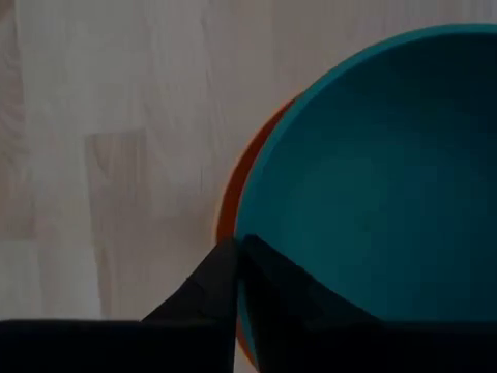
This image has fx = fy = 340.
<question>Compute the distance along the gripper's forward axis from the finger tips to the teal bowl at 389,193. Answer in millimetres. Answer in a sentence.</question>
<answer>For the fingertips to be even with the teal bowl at 389,193, the arm must advance 28 millimetres.</answer>
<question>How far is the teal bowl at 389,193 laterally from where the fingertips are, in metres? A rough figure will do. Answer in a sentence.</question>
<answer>The arm's lateral step to align the jaws with the teal bowl at 389,193 is 0.06 metres right.</answer>
